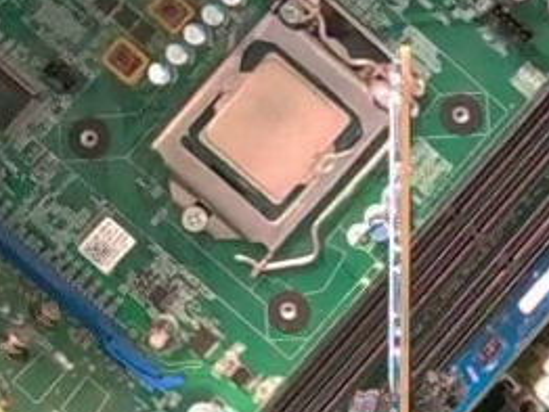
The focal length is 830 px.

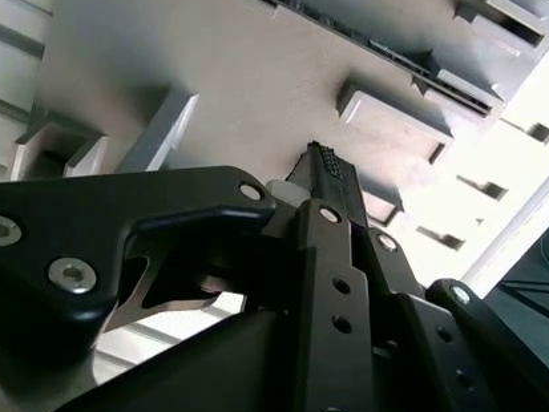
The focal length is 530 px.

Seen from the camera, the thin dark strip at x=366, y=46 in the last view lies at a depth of 23.8 centimetres.
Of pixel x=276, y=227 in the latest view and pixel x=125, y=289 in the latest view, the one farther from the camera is pixel x=276, y=227 in the latest view.
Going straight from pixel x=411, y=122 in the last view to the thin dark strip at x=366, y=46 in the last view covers 4.4 centimetres.
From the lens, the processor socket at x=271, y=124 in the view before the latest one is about 23.3 centimetres away.
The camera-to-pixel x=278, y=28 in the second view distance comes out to 24.7 centimetres.
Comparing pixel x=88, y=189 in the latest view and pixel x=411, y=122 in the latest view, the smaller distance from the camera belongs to pixel x=88, y=189 in the latest view.
